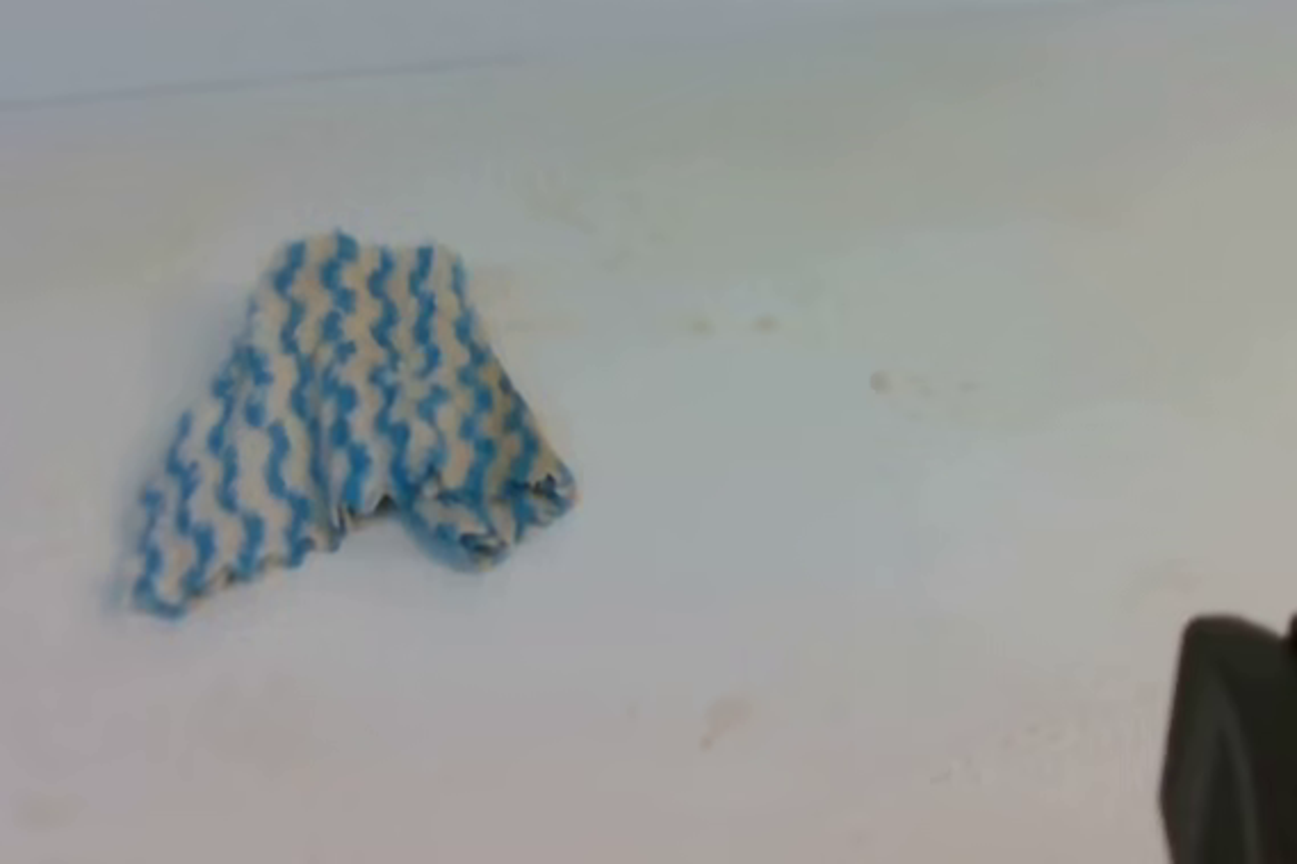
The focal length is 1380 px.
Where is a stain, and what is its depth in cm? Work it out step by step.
Location: (732, 710)
Edges: (702, 732), (746, 699)
Span in the image = sqrt((746 - 702)**2 + (732 - 699)**2) = 55 px
Real span ~ 1.2 cm
Depth = focal length * real span / span in the image = 1380 * 1.2 / 55 = 30.1 cm
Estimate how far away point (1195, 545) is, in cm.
32.6
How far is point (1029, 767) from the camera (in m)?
0.29
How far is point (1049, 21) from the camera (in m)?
0.54
